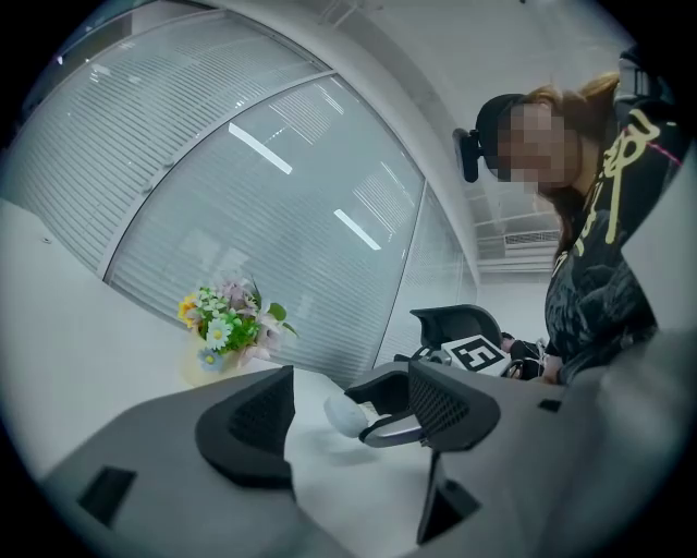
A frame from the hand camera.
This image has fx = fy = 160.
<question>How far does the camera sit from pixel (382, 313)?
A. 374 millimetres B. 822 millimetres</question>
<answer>B</answer>
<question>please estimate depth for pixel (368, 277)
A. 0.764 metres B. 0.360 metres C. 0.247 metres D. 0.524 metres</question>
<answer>A</answer>
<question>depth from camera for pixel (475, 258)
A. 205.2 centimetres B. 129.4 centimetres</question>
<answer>A</answer>
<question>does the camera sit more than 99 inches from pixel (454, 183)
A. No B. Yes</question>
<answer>A</answer>
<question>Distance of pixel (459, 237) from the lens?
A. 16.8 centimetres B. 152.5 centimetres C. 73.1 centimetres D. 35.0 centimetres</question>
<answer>B</answer>
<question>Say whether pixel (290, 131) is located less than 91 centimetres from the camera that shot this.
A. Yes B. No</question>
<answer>A</answer>
